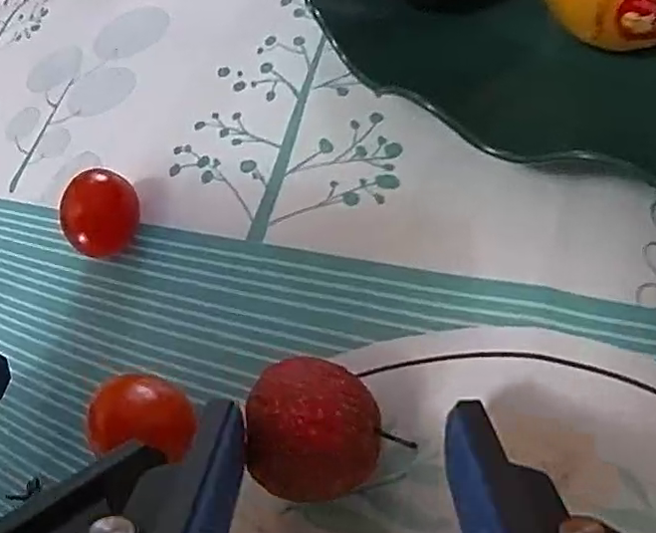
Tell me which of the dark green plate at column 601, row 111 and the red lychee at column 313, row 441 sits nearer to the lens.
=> The red lychee.
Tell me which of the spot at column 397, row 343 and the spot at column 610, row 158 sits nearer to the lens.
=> The spot at column 610, row 158.
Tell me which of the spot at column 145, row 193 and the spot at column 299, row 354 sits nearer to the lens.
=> The spot at column 299, row 354.
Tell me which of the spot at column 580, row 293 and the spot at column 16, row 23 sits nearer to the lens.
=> The spot at column 580, row 293.
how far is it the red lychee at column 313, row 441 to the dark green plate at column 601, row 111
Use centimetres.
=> 11.5 cm.
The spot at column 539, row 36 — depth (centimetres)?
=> 17.4 cm.
